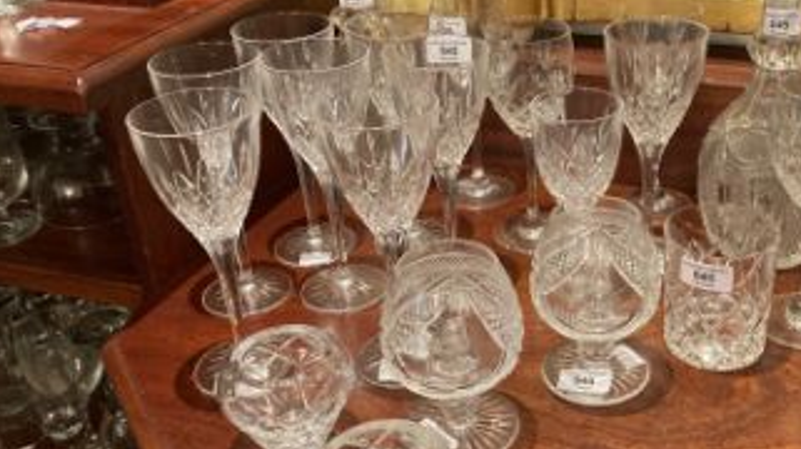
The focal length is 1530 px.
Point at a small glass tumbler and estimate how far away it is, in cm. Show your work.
Position in the image: (719, 290)
Endpoints: (712, 370), (739, 208)
Span in the image = √((739 - 712)² + (370 - 208)²) = 164 px
Actual span ≈ 10.5 cm
Distance = focal length × actual span / span in the image = 1530 × 10.5 / 164 = 98.0 cm
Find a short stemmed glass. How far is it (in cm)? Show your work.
Position in the image: (203, 180)
Endpoints: (193, 88), (213, 395)
Span in the image = √((213 - 193)² + (395 - 88)²) = 308 px
Actual span ≈ 19.8 cm
Distance = focal length × actual span / span in the image = 1530 × 19.8 / 308 = 98.4 cm
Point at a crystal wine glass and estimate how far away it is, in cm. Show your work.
Position in the image: (385, 178)
Endpoints: (375, 382), (390, 86)
Span in the image = √((390 - 375)² + (382 - 86)²) = 296 px
Actual span ≈ 19.2 cm
Distance = focal length × actual span / span in the image = 1530 × 19.2 / 296 = 99.2 cm
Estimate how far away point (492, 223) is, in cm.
115.1
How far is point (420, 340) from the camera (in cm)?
94.1
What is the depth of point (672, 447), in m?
0.91
